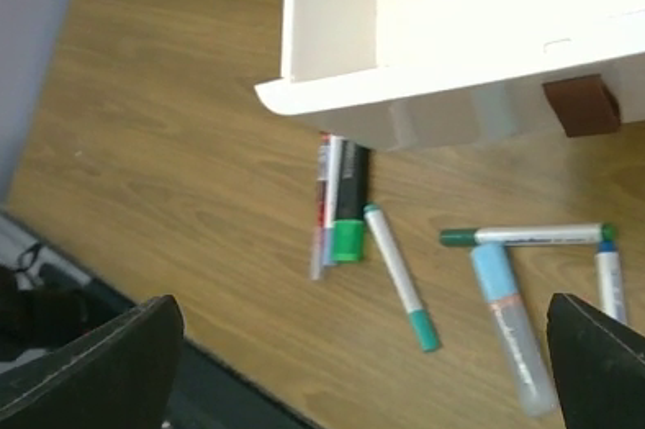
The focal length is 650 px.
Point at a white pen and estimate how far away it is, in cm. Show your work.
Position in the image: (421, 323)
Endpoints: (369, 206), (433, 349)
Size in the image = sqrt((433 - 369)^2 + (349 - 206)^2) = 157 px
Real size ≈ 12.2 cm
Depth = focal length * real size / size in the image = 650 * 12.2 / 157 = 50.5 cm
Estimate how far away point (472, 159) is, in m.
0.47
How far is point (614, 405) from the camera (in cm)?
10.6
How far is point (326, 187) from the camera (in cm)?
53.1
